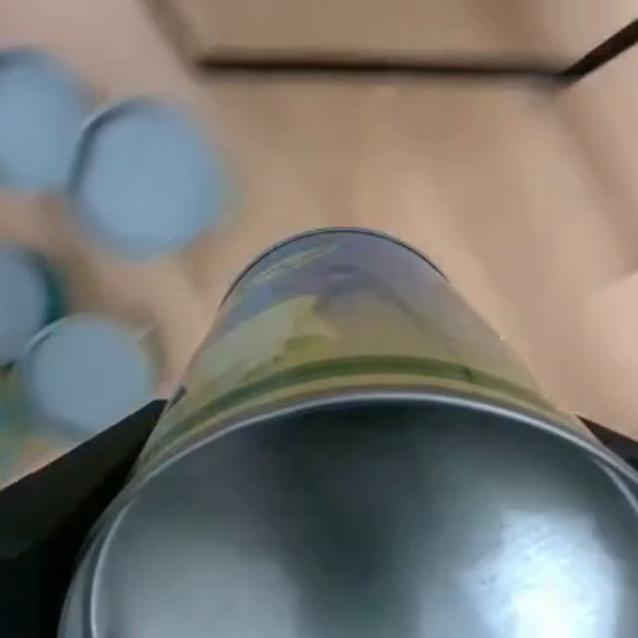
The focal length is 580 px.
1. I'd like the distance from the camera to the can located at (369, 495). (in mm) Answer in a sentence.
The distance between the lens and the can located at (369, 495) is 66 mm.
2. Width across the blue-grey lid located at (149, 188), please. (in mm) Answer in a sentence.
The physical width of the blue-grey lid located at (149, 188) comes out to 64 mm.
3. Based on this photo, what's the distance between the blue-grey lid located at (149, 188) and the can located at (369, 495)? (in mm) Answer in a sentence.
The real-world distance between the blue-grey lid located at (149, 188) and the can located at (369, 495) is approximately 205 mm.
4. Along the viewing direction, how far away is the blue-grey lid located at (149, 188)? (in mm) Answer in a sentence.
The range from the camera to the blue-grey lid located at (149, 188) is 243 mm.
